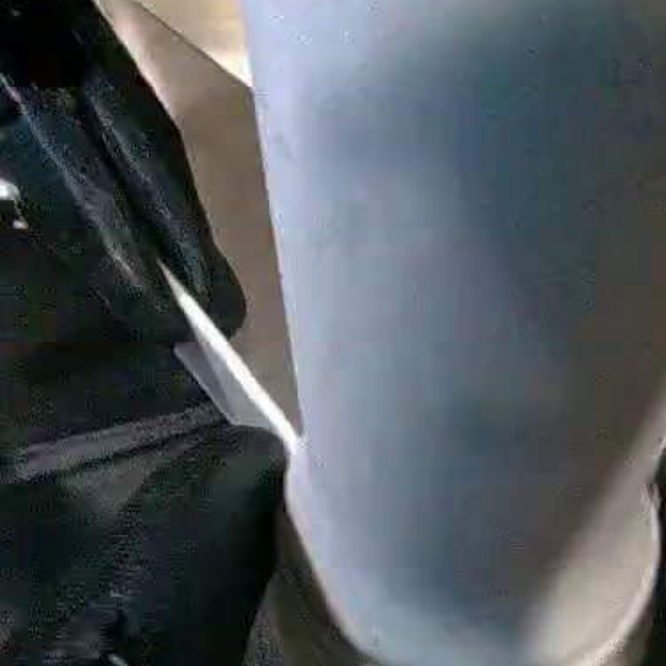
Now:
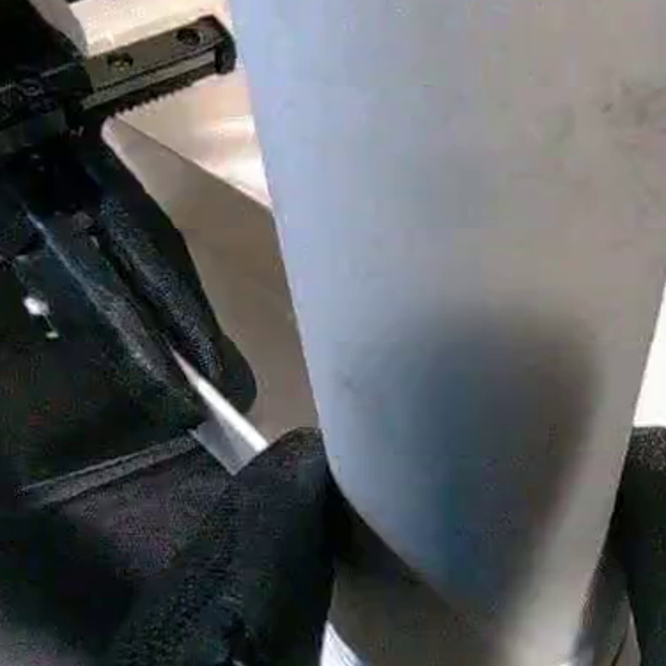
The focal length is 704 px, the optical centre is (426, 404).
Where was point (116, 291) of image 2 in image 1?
[98, 182]
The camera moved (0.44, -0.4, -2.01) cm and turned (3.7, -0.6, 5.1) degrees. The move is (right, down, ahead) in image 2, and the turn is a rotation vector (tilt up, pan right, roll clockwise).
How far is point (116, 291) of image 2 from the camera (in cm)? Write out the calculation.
Same point in image 1: (98, 182)
Lens distortion: small
With the camera's turn undone = (98, 182) rotated by (-3.7, 0.6, -5.1) degrees = (96, 261)
Shift in y = 261 - 291 = -30 px
Pixels from centre = 261 - 404 = -143 px
Depth = (focal length · move down - pixels from centre · move ahead) / shift = (704 · (-0.4) - (-143) · (-2.01)) / (-30) = (-281.6 - 287.43) / (-30) = -569.03 / (-30) = 19.0 cm
